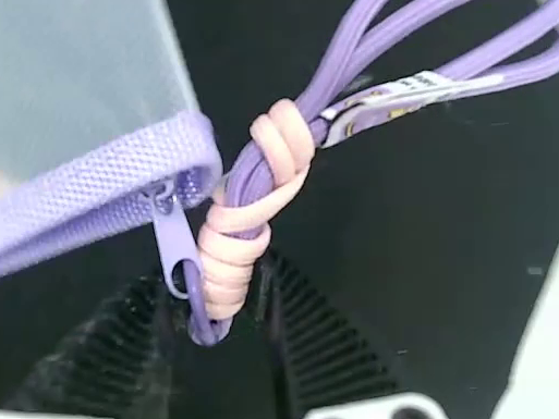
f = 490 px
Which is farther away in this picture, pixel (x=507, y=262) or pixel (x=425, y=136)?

Pixel (x=507, y=262) is deeper.

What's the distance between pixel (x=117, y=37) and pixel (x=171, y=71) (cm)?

Roughly 3.0 cm in a straight line.

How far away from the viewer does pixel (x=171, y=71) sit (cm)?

24.8 cm or so.

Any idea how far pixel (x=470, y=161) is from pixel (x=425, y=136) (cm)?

The distance is about 4.8 cm.

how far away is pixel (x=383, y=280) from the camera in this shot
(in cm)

It's roughly 33.9 cm from the lens.

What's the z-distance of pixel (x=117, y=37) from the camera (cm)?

The camera is 23.3 cm from pixel (x=117, y=37).

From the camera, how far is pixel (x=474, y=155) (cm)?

36.9 cm, roughly.

